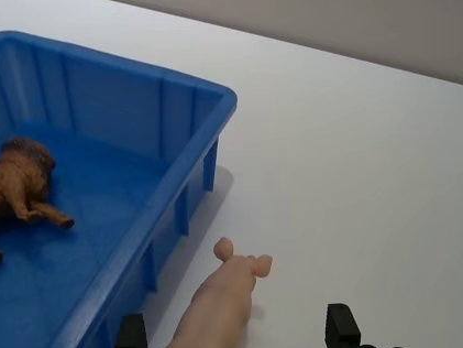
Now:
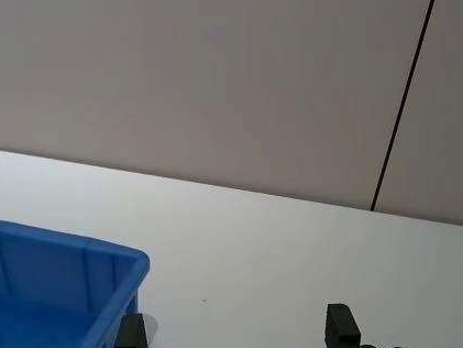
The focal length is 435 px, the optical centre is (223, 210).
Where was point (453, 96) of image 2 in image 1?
out of view
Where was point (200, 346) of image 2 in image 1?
[279, 204]
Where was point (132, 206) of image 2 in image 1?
[200, 55]
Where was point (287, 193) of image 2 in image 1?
[374, 57]
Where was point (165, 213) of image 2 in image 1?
[237, 65]
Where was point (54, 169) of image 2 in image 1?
[113, 8]
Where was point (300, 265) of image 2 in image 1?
[389, 135]
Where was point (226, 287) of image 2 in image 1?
[306, 149]
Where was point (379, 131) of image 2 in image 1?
out of view
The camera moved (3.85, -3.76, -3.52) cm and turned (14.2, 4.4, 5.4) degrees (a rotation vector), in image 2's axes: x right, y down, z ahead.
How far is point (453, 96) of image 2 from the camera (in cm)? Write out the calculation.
Same point in image 1: out of view, so can't triangulate
Depth ≈ 47.4 cm
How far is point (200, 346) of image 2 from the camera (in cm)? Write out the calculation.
Same point in image 1: (279, 204)
Lens distortion: small
Without the rotation = (279, 204) rotated by (-14.2, -4.4, -5.4) degrees = (251, 309)
Shift in x = 251 - 200 = 51 px
Pixels from centre = 251 - 223 = 28 px
Depth = (focal length × move right - pixels from centre × move ahead) / shift = (435 × 3.85 - 28 × (-3.52)) / 51 = (1674.75 - (-98.56)) / 51 = 1773.31 / 51 = 34.8 cm
